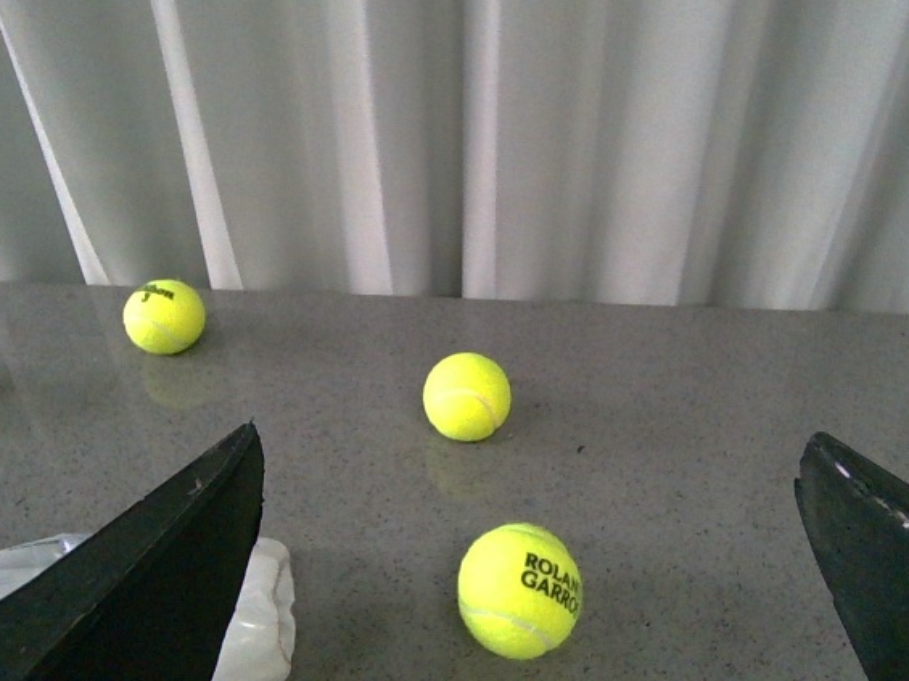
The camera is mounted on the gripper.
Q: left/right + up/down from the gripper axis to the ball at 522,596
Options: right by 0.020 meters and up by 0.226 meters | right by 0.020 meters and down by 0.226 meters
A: right by 0.020 meters and down by 0.226 meters
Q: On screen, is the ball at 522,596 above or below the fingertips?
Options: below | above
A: below
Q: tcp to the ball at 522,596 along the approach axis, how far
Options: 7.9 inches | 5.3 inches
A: 5.3 inches
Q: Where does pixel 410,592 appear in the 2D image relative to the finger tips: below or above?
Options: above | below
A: below
